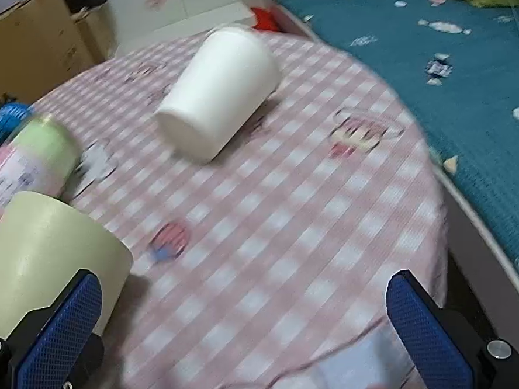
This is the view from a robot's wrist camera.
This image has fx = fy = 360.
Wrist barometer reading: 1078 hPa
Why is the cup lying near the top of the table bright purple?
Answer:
It isn't purple; that cup is white.
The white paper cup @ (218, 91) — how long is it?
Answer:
close to 10.5 centimetres
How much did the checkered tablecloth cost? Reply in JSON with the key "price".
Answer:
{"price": "can't tell from the photo"}
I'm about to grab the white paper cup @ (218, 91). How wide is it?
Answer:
Just about 6.2 centimetres.
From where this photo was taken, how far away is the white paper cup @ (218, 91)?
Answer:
24.5 centimetres.
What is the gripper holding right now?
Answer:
Nothing between its fingers
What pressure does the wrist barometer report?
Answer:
1078 hPa
